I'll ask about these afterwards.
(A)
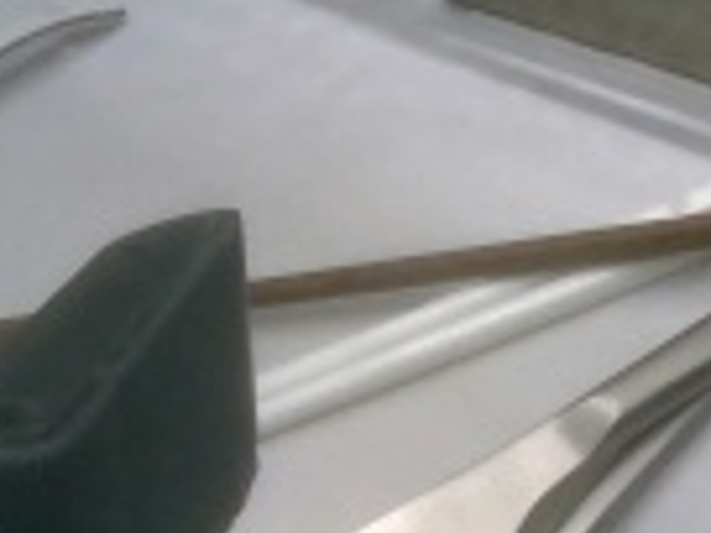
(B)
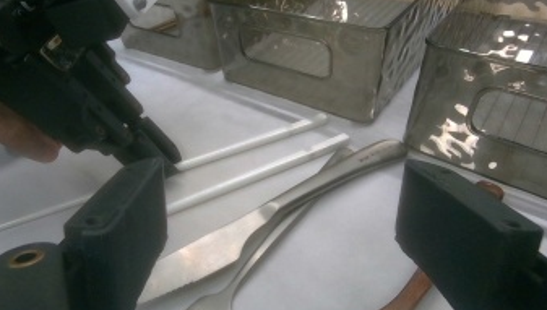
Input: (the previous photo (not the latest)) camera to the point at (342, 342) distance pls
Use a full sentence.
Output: Looking through the camera, the point at (342, 342) is about 253mm away.
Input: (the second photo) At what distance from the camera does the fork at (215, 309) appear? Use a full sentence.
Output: The distance between the camera and the fork at (215, 309) comes out to 174mm.
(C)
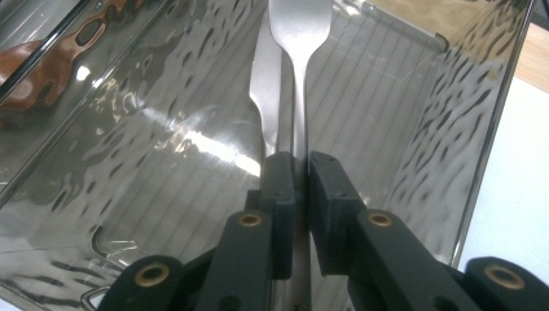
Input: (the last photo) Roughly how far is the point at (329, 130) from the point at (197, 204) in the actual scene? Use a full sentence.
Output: The vector from the point at (329, 130) to the point at (197, 204) has a length of 100mm.
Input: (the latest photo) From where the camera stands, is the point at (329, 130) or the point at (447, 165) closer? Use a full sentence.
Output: Comparing the point at (329, 130) and the point at (447, 165), the smaller distance from the camera belongs to the point at (447, 165).
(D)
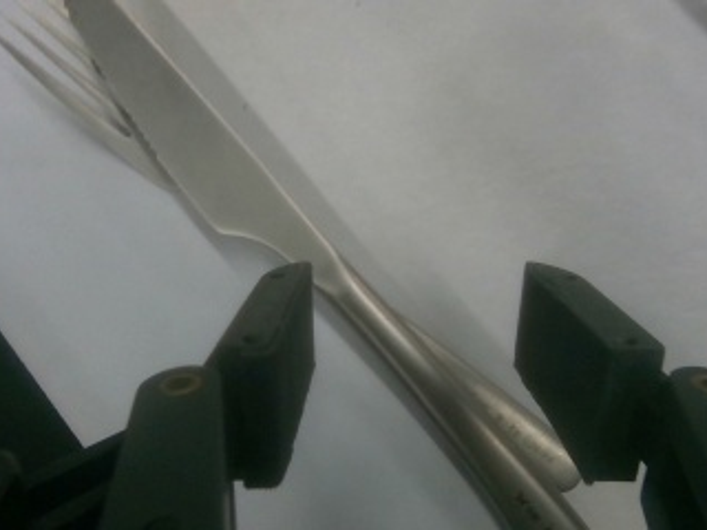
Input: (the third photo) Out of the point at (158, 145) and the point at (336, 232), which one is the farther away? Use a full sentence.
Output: Measured from the camera, the farther of the point at (158, 145) and the point at (336, 232) is the point at (158, 145).
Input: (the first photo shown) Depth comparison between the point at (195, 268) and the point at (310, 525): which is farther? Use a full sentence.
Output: Of the point at (195, 268) and the point at (310, 525), the more distant from the viewpoint is the point at (310, 525).
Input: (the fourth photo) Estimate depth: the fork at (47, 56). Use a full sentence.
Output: The estimated depth of the fork at (47, 56) from the camera is 155mm.
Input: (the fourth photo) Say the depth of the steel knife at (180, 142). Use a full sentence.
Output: The range from the camera to the steel knife at (180, 142) is 132mm.
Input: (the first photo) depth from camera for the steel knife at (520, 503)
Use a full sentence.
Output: The depth of the steel knife at (520, 503) is 212mm.
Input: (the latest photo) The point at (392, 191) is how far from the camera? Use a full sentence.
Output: The z-distance from the camera to the point at (392, 191) is 142mm.
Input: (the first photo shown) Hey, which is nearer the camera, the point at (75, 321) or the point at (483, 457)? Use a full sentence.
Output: Of the point at (75, 321) and the point at (483, 457), the camera is closer to the point at (75, 321).
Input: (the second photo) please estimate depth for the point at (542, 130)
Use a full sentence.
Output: The picture puts the point at (542, 130) at a depth of 248mm.
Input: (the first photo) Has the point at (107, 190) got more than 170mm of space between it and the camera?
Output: yes
